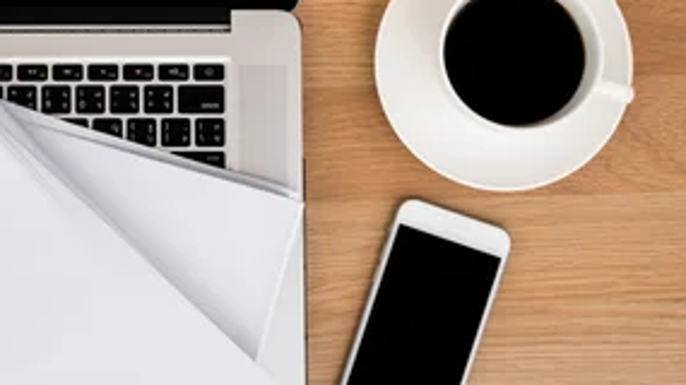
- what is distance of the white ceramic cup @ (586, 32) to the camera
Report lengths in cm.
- 120.6 centimetres
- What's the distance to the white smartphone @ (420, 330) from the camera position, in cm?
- 125.9 centimetres
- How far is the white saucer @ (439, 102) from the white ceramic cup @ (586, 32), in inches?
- 3.5 inches
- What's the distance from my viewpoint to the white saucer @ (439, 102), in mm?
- 1247 millimetres
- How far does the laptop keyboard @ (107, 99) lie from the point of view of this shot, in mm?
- 1249 millimetres
